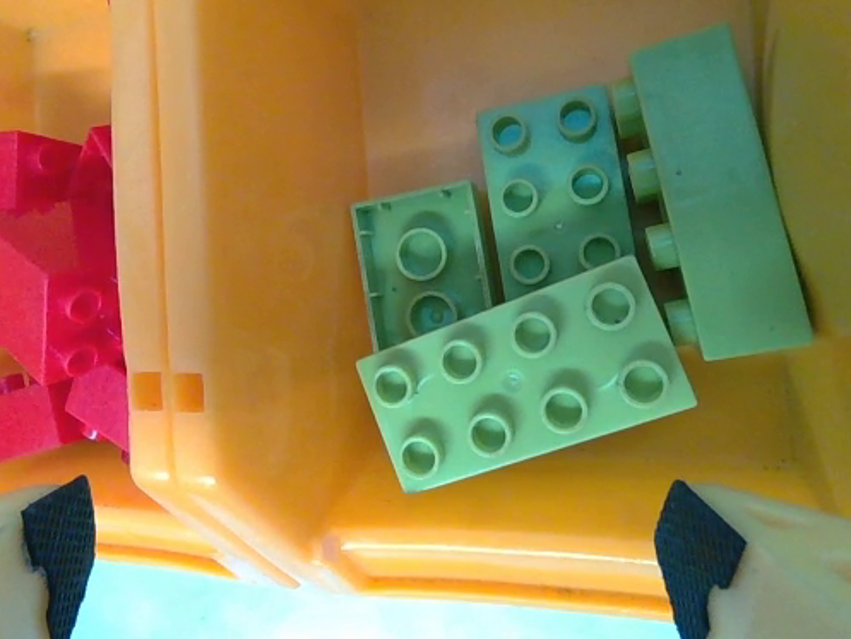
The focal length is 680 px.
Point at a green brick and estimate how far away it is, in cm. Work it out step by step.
Position in the image: (420, 238)
Edge pixels: (362, 277), (484, 253)
Size in pixels = √((484 − 362)² + (277 − 253)²) = 124 px
Real size ≈ 3.1 cm
Distance from the camera = focal length × real size ÷ size in pixels = 680 × 3.1 ÷ 124 = 17.0 cm
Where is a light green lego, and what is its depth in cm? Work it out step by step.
Position in the image: (571, 364)
Edge pixels: (384, 437), (665, 329)
Size in pixels = √((665 − 384)² + (437 − 329)²) = 301 px
Real size ≈ 6.2 cm
Distance from the camera = focal length × real size ÷ size in pixels = 680 × 6.2 ÷ 301 = 14.0 cm
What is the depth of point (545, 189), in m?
0.160
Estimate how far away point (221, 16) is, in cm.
12.7
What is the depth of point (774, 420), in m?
0.152
